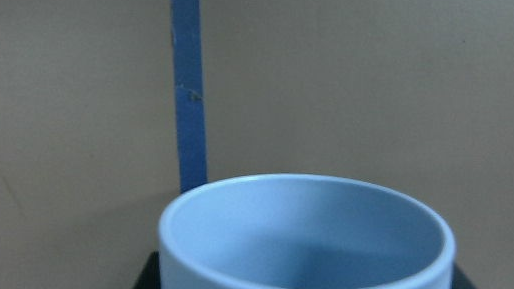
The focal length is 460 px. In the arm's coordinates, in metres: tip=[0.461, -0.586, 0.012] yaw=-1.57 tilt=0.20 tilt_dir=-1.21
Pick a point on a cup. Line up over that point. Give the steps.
Cup: at (273, 254)
Going straight down, the gripper lands at: (293, 265)
Error right in the picture ≈ -0.009 m
Error up in the picture ≈ 0.007 m
Picture right, in the arm's axes = (cos(yaw), sin(yaw)) = (cos(-1.57), sin(-1.57)) = (0.001, -1.000)
Picture up, in the arm's axes = (-sin(yaw), cos(yaw)) = (1.000, 0.001)
Move = error right × picture right + error up × picture up = -0.009 × (0.001, -1.000) + 0.007 × (1.000, 0.001) = (0.007, 0.009) m
Goal = tip + move = (0.461, -0.586) + (0.007, 0.009) = (0.468, -0.577) m
Length of the move = √(0.007² + 0.009²) = 0.011 m
Lined up before moving (within 0.02 m)? 0.011 < 0.02, so yes
